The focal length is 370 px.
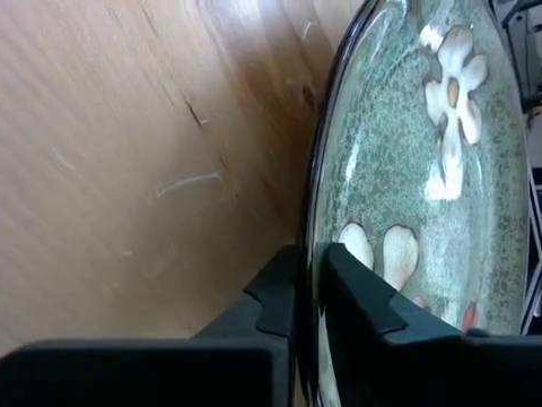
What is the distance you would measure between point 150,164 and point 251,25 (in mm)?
58

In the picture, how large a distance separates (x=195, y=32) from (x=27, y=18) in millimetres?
42

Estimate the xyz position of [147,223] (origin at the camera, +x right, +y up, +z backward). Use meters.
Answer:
(-0.033, -0.005, -0.100)

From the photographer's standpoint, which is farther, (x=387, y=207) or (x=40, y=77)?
(x=387, y=207)

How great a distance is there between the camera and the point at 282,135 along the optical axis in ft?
0.42

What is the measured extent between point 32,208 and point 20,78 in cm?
2.9

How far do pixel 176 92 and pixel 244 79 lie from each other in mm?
25

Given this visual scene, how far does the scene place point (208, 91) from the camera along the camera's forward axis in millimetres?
111

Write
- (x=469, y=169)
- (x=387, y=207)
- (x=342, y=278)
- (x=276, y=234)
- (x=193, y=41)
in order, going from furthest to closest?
(x=469, y=169) → (x=387, y=207) → (x=276, y=234) → (x=193, y=41) → (x=342, y=278)

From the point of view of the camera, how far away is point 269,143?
12.6 centimetres

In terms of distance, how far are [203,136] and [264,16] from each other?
0.161ft

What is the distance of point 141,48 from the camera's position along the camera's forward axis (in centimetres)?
9.8

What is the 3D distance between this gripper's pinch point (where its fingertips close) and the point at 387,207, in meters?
0.06

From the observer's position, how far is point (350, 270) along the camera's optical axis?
8.4cm

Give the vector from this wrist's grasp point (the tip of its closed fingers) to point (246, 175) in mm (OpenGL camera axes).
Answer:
(-21, 28, -11)

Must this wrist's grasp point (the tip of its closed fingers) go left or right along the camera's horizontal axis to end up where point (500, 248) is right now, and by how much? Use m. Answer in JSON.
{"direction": "right", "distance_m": 0.121}

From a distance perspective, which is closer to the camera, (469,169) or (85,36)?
(85,36)

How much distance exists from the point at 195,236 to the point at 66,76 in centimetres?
5.2

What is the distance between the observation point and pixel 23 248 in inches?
3.23

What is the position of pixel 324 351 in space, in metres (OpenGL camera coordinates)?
(0.013, -0.036, -0.089)

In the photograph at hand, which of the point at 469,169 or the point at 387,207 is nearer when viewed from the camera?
the point at 387,207

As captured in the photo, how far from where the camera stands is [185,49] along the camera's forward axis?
4.18 inches

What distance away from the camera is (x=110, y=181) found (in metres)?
0.09

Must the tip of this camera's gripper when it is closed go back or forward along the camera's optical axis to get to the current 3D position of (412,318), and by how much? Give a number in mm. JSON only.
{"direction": "back", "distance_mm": 46}

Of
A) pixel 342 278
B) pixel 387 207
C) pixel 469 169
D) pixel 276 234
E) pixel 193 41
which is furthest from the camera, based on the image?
pixel 469 169

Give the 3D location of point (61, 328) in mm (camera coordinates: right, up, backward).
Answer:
(-49, -29, -87)

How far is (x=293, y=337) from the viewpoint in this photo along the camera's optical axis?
0.06 m
